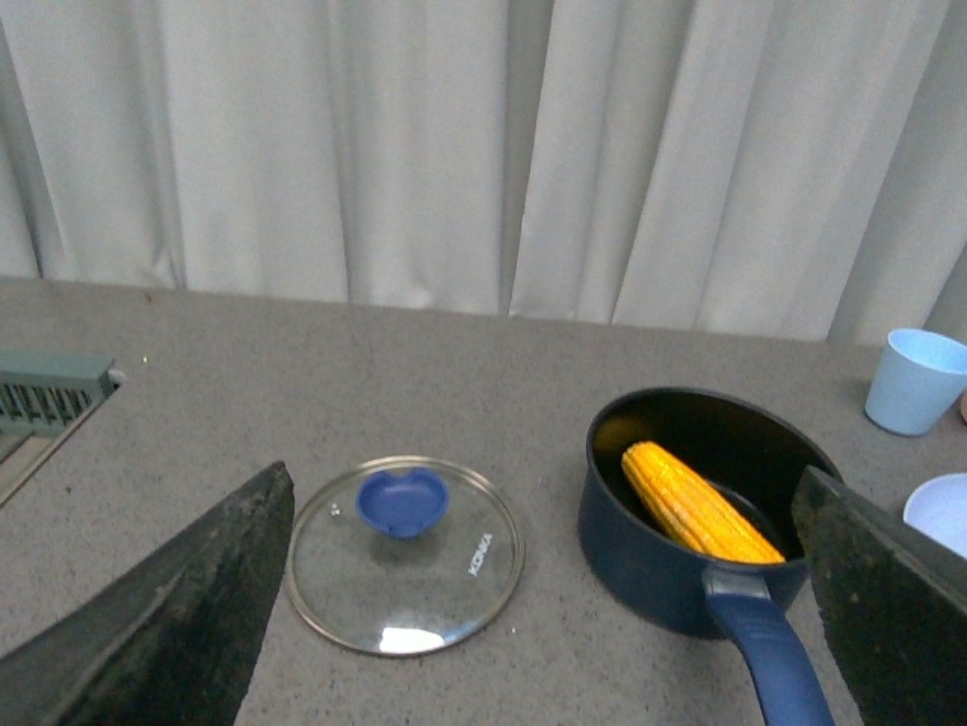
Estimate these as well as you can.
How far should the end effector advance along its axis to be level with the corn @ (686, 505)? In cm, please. 22.8 centimetres
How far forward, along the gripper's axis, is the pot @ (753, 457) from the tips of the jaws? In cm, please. 29.0 centimetres
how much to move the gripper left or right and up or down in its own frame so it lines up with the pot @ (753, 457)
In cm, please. 19.9 centimetres right; 22.1 centimetres down
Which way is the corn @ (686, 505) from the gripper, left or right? right
